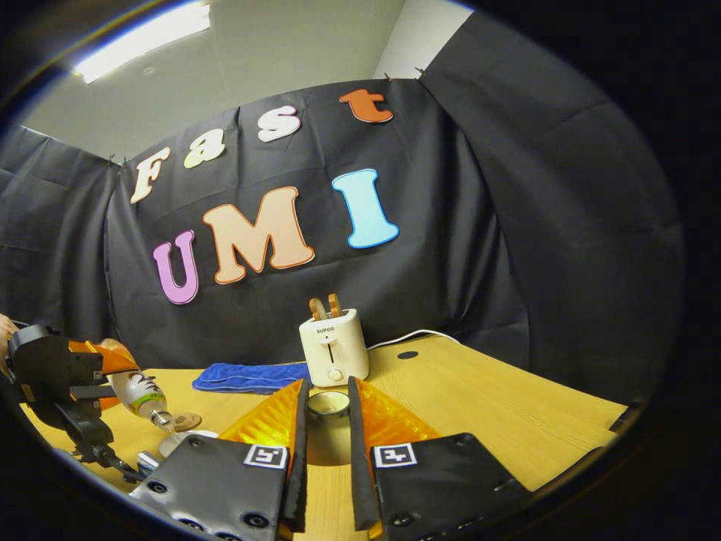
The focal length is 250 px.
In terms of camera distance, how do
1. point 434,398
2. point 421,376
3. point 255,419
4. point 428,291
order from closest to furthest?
point 255,419
point 434,398
point 421,376
point 428,291

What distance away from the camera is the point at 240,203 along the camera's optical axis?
844 mm

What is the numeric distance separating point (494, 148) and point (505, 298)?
57.9 cm

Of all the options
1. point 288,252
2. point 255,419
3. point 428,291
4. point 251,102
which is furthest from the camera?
point 251,102

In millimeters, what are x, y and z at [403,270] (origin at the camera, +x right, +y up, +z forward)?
(137, -1, 749)

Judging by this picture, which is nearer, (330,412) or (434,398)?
(330,412)

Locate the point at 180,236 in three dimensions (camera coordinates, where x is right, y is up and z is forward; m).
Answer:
(-0.760, 0.175, 0.808)

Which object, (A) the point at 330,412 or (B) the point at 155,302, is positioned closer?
(A) the point at 330,412

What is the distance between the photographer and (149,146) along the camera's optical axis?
945mm

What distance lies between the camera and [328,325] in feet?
1.595

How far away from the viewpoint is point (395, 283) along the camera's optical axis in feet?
2.464

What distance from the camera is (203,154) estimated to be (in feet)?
2.967

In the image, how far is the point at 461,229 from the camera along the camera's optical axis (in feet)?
2.401

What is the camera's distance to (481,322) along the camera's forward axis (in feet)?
2.377

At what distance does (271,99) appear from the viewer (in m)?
1.021

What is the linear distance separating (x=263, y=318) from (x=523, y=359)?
91.5 cm

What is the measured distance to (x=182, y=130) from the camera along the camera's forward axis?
0.967 metres

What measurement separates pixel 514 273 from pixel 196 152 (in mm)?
1561

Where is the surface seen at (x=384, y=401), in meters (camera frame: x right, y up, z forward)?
(0.014, -0.074, 0.105)

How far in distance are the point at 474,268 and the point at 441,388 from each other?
1.575ft

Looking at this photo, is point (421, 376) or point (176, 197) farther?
point (176, 197)

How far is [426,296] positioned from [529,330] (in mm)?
383

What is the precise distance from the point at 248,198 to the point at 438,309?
844 millimetres
